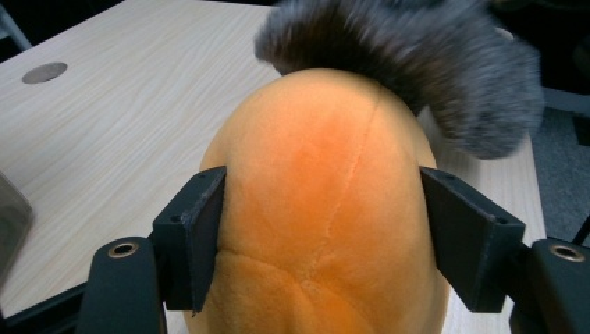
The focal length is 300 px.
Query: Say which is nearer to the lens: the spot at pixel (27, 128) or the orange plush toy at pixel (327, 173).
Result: Pretty sure it's the orange plush toy at pixel (327, 173).
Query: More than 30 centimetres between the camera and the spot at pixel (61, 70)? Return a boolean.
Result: True
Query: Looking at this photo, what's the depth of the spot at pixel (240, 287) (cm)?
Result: Close to 8.1 centimetres.
